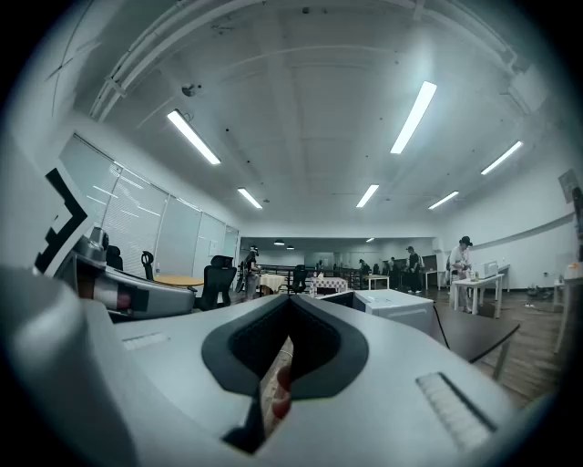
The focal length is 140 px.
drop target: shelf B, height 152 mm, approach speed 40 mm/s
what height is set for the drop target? The drop target height is set to 152 mm.
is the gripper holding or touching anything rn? Seemingly a pale item with red patches, between the jaws
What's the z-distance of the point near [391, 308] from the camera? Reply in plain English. Maybe 42 centimetres.
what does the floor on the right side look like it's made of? It looks like wood or wood-effect planks.
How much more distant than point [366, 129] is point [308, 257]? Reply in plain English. It's 354 centimetres deeper.
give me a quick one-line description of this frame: A fisheye wrist view over a pale gripper body with dark jaws, looking into a large white room with ceiling strip lights, desks, office chairs and several people in the background.
